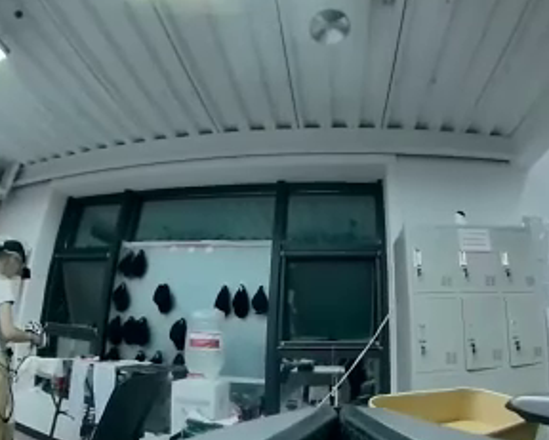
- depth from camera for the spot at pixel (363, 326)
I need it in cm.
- ~265.0 centimeters
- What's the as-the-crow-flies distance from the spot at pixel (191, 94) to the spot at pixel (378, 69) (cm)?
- ~173.1 centimeters
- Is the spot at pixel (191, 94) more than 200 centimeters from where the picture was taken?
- yes
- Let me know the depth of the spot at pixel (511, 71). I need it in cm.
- ~195.1 centimeters
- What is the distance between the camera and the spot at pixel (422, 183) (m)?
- ~2.819 meters
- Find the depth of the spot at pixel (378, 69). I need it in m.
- ~2.311 meters
